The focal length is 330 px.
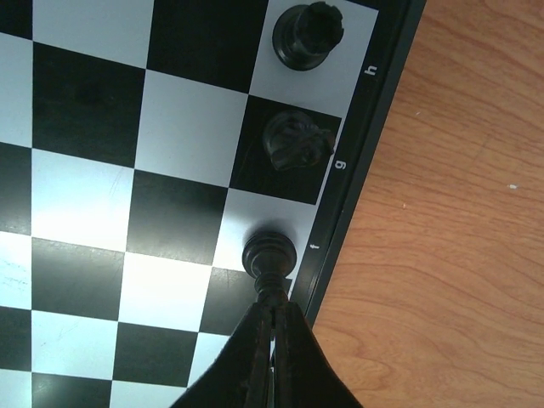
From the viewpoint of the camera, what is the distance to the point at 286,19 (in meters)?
0.092

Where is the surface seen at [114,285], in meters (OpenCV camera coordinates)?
(-0.059, 0.031, 0.124)

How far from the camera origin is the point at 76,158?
10.6 cm

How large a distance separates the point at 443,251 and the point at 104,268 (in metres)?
0.143

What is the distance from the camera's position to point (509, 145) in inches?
5.36

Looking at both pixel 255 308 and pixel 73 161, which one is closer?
pixel 255 308

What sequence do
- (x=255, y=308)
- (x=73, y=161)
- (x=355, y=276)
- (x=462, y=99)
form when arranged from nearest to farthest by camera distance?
(x=255, y=308) → (x=73, y=161) → (x=462, y=99) → (x=355, y=276)

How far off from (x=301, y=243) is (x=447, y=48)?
0.089 metres

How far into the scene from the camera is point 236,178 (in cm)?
11.4

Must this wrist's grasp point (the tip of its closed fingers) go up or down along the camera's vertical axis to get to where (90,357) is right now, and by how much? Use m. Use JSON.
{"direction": "down", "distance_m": 0.029}

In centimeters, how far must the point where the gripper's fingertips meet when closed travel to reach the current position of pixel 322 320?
7.2

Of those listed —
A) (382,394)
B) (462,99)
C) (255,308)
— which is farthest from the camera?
(382,394)

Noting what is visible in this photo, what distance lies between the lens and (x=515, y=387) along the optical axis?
19.0 centimetres

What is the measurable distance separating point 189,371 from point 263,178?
91mm

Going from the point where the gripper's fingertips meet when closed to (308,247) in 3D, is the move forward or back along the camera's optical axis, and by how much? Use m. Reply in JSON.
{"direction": "forward", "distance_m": 0.030}

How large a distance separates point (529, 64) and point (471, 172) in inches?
1.74

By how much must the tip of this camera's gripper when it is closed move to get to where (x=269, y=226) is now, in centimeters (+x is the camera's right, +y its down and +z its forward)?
(-0.2, -2.5, 2.6)

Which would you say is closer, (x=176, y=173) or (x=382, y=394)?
(x=176, y=173)

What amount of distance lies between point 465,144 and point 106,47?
0.134 meters

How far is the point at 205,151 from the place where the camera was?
0.109 metres

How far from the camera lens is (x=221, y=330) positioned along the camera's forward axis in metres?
0.136

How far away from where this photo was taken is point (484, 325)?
171 mm

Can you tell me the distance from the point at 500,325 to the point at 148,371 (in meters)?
0.175

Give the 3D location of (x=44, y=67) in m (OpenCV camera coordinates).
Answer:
(-0.067, -0.040, 0.097)

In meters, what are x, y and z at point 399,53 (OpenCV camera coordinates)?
(0.040, -0.047, 0.104)

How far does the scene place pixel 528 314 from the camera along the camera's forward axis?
171mm

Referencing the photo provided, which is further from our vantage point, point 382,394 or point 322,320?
point 382,394
